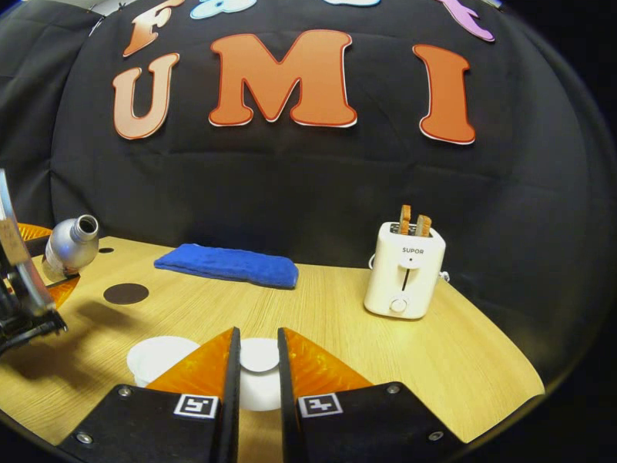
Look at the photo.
depth diff the spot at pixel x=159, y=55 - the lid at x=259, y=355 (mm): 336
camera depth of the spot at pixel x=249, y=80 (mm): 469
Euclidean distance the lid at x=259, y=355 to the spot at pixel x=455, y=178 (mm): 547
shallower of the spot at pixel x=437, y=212 and the spot at pixel x=241, y=309: spot at pixel x=241, y=309
nearer to lens (the spot at pixel x=455, y=178 / the spot at pixel x=49, y=189): spot at pixel x=455, y=178
